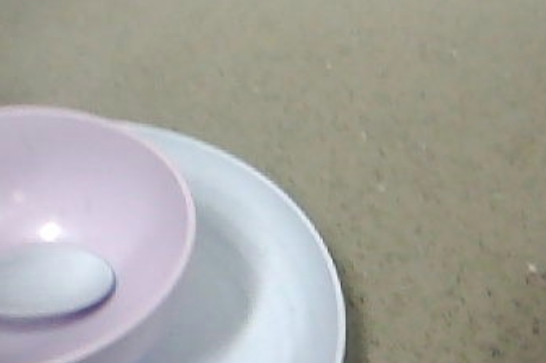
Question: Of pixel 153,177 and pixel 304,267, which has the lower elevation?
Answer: pixel 304,267

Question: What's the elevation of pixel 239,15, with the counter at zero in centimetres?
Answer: 0.0

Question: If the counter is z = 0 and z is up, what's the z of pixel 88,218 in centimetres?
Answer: 2.6

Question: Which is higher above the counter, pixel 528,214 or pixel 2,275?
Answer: pixel 2,275

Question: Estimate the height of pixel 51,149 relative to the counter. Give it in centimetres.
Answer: 5.1

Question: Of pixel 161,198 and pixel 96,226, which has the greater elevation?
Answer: pixel 161,198

